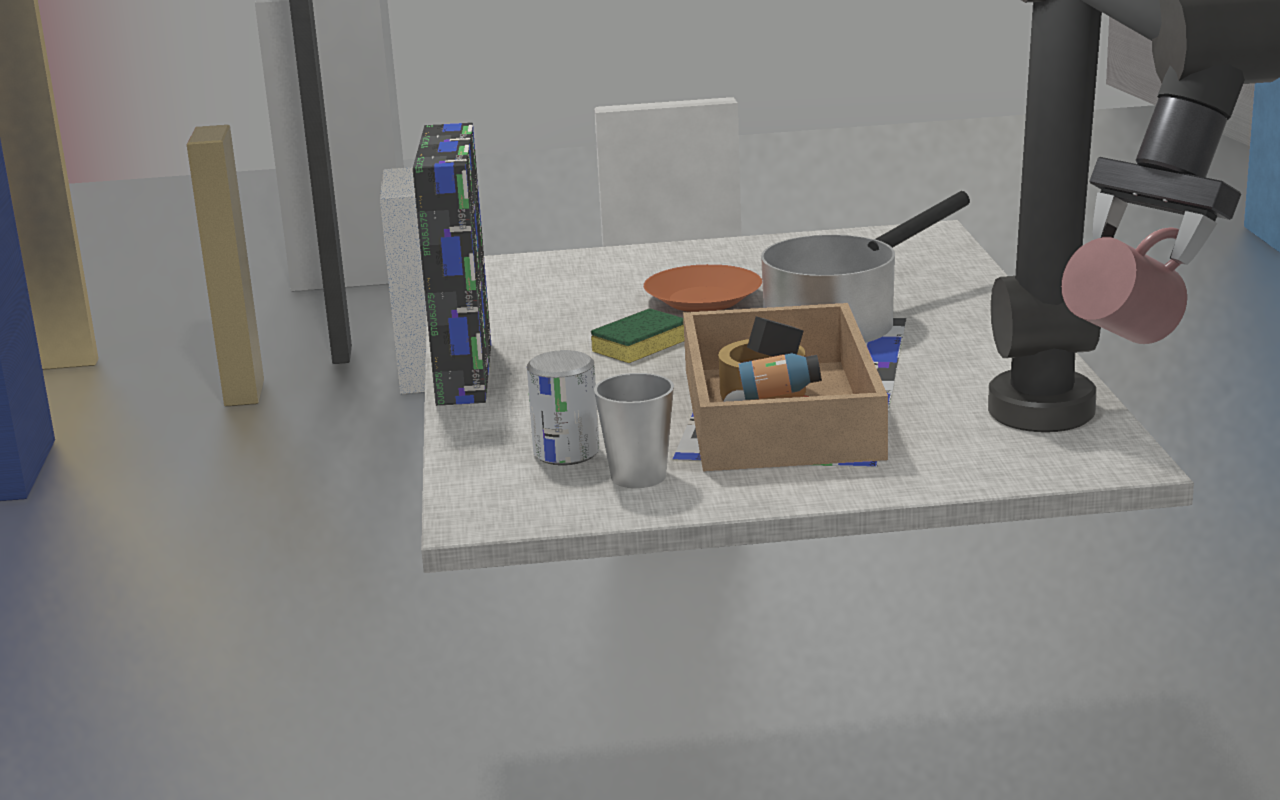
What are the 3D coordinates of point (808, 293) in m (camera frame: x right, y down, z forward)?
(0.209, -0.132, 2.313)

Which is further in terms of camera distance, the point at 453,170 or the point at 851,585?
the point at 851,585

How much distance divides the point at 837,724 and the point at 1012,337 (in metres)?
1.193

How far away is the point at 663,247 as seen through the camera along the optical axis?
2.753 meters

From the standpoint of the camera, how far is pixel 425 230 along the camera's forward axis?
7.020 feet

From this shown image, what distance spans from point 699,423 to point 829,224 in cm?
366.5

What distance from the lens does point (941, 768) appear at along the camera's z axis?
292.5 cm

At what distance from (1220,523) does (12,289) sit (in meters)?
2.580

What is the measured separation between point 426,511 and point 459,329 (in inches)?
12.11

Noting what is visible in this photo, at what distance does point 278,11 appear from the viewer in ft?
16.299

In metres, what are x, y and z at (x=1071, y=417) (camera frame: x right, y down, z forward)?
(0.476, 0.019, 2.057)

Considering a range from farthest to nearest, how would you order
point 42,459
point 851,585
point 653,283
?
point 42,459
point 851,585
point 653,283

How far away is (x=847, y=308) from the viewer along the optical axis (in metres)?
2.244

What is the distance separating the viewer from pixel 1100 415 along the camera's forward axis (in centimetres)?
210.0

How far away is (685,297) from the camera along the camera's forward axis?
99.57 inches

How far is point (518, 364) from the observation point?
7.666ft

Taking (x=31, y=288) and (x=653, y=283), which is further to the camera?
(x=31, y=288)
